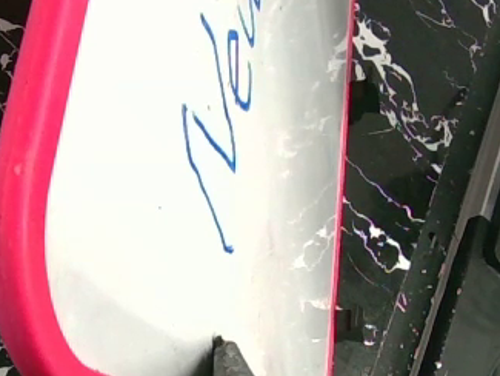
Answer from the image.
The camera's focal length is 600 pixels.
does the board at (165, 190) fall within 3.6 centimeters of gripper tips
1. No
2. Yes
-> 1.
